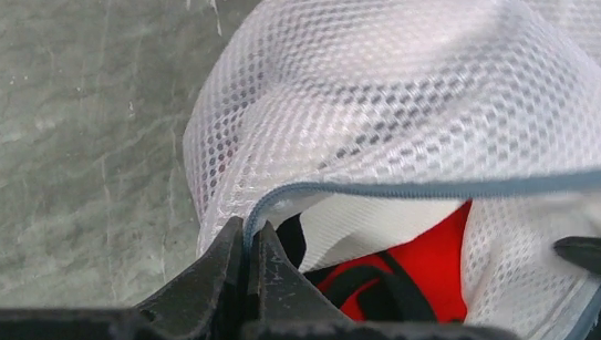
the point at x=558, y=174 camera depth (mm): 147
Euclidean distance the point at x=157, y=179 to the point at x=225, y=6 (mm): 90
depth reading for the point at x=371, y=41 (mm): 156
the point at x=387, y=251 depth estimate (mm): 224
